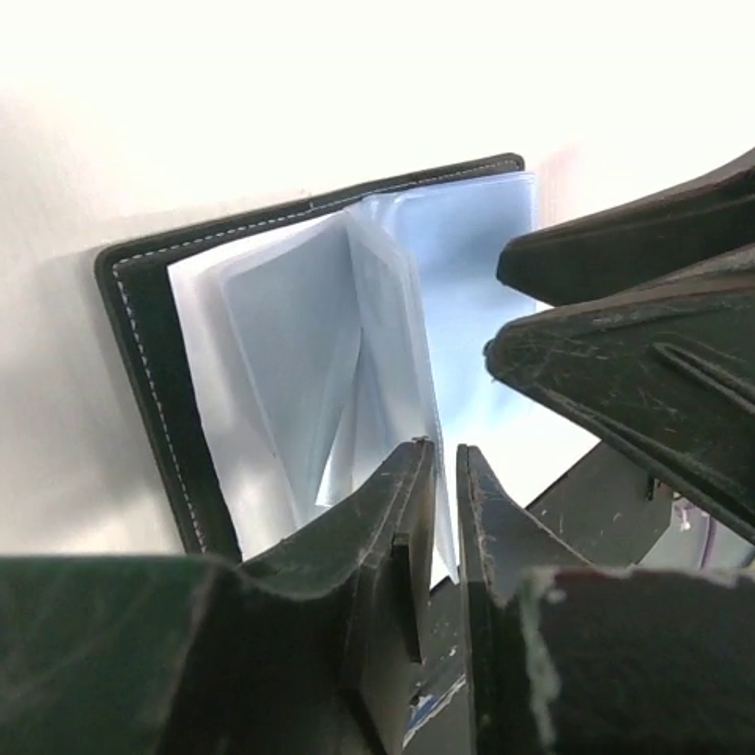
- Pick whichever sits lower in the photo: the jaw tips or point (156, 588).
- Point (156, 588)
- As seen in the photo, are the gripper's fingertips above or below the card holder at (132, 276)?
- Below
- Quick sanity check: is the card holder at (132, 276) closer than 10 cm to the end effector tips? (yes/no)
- Yes
